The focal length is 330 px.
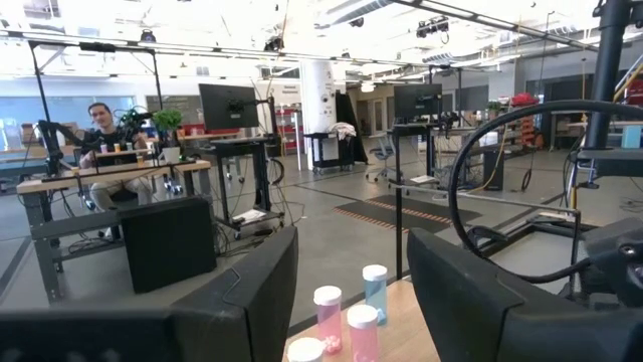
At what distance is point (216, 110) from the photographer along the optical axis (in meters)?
2.19

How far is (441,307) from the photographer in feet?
0.27

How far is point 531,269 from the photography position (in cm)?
48.6

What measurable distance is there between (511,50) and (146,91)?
5059 millimetres

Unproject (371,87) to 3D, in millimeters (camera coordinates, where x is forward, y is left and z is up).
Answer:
(4885, -706, 1445)

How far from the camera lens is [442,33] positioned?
4665mm

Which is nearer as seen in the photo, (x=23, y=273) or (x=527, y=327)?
(x=527, y=327)

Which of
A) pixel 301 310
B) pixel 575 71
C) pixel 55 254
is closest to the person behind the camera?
pixel 301 310

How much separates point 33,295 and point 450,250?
10.902ft

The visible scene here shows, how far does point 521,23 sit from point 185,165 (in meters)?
4.60

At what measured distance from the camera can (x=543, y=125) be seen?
4617 mm

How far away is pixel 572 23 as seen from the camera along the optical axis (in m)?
4.25

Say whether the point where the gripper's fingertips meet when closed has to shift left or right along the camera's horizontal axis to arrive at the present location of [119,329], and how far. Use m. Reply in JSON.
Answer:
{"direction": "left", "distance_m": 0.033}

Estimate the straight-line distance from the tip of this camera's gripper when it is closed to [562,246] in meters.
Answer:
0.58

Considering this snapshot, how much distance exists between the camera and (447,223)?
281.1cm

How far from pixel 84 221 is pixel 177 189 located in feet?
2.52

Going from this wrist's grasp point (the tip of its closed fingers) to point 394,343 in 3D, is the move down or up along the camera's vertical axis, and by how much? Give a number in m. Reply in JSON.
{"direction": "down", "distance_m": 0.139}

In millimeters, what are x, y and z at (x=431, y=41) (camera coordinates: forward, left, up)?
(4702, -1558, 2069)

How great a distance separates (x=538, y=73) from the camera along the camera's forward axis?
466.0 cm

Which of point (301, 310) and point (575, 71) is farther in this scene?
point (575, 71)

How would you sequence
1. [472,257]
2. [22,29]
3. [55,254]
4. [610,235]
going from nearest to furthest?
[472,257] → [610,235] → [55,254] → [22,29]

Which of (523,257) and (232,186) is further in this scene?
(232,186)

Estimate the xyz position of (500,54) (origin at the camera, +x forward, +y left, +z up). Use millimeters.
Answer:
(4667, -2554, 1871)

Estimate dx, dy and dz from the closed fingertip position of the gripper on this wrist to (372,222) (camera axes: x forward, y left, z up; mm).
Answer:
(2891, -432, -333)

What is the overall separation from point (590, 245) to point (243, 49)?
4.71 meters

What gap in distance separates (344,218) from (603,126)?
7.987 feet

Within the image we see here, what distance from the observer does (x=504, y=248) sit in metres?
0.56
